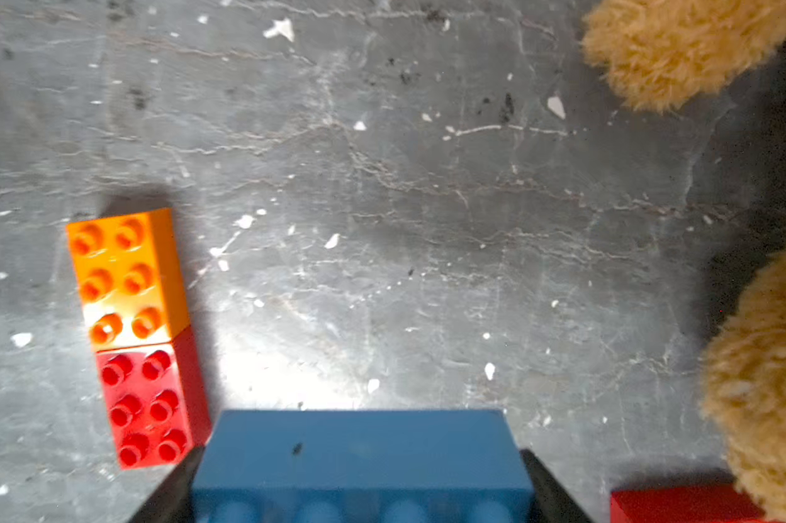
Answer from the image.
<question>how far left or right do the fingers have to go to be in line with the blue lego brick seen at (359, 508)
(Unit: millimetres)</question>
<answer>2 millimeters left</answer>
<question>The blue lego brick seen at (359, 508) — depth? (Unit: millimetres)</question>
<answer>approx. 74 millimeters</answer>
